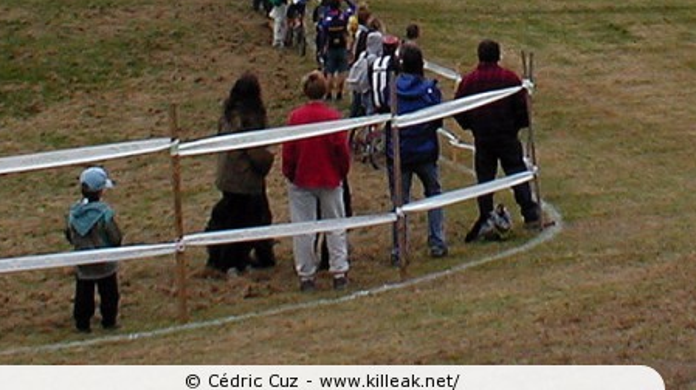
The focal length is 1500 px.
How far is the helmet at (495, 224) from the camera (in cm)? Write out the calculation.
Opposite edges: (497, 204), (497, 240)
Physical size: about 27.1 cm
Apparent size = 240 - 204 = 36 px
Depth = focal length * physical size / apparent size = 1500 * 27.1 / 36 = 1129.2 cm
